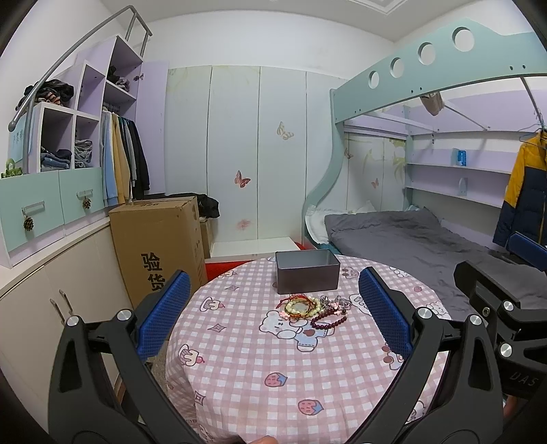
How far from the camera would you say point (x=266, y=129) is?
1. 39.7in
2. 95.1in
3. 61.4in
3.
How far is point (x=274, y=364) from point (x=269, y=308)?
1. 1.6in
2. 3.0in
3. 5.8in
3.
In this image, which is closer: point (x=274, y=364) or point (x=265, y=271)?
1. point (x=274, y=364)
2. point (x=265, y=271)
1.
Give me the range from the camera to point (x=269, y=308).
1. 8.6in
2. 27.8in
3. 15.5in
3.
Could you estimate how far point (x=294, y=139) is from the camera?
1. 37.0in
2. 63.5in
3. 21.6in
2.
